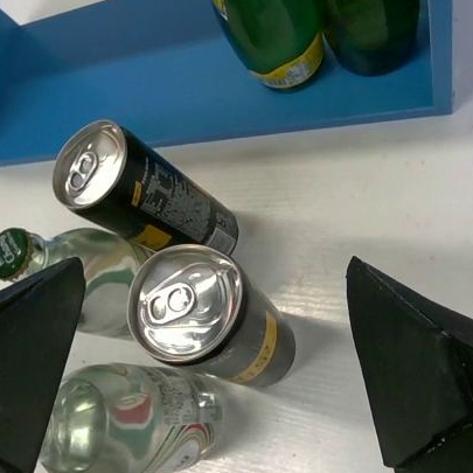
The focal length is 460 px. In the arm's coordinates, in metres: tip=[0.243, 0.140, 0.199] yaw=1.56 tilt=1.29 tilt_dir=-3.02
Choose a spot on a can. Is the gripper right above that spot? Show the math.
Can: pixel (111, 179)
Going straight down, the gripper lands at: (346, 337)
Gap right in the image ≈ -0.086 m
Gap up in the image ≈ 0.071 m
Image right, in the arm's axes = (cos(yaw), sin(yaw)) = (cos(1.56), sin(1.56)) = (0.011, 1.000)
Image up, in the arm's axes = (-sin(yaw), cos(yaw)) = (-1.000, 0.011)
Move = gap right × image right + gap up × image up = -0.086 × (0.011, 1.000) + 0.071 × (-1.000, 0.011) = (-0.072, -0.085) m
New position = tip + move = (0.243, 0.140) + (-0.072, -0.085) = (0.171, 0.055) m
Length of the move = √((-0.072)² + (-0.085)²) = 0.111 m
Lined up (within 0.02 m)? 0.111 ≥ 0.02, so no
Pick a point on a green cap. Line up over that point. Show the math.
Green cap: pixel (11, 251)
Going straight down, the gripper lands at: (346, 337)
Gap right in the image ≈ -0.127 m
Gap up in the image ≈ 0.030 m
Image right, in the arm's axes = (cos(yaw), sin(yaw)) = (cos(1.56), sin(1.56)) = (0.011, 1.000)
Image up, in the arm's axes = (-sin(yaw), cos(yaw)) = (-1.000, 0.011)
Move = gap right × image right + gap up × image up = -0.127 × (0.011, 1.000) + 0.030 × (-1.000, 0.011) = (-0.031, -0.127) m
New position = tip + move = (0.243, 0.140) + (-0.031, -0.127) = (0.212, 0.013) m
Length of the move = √((-0.031)² + (-0.127)²) = 0.131 m
Already lined up (within 0.02 m)? 0.131 ≥ 0.02, so no
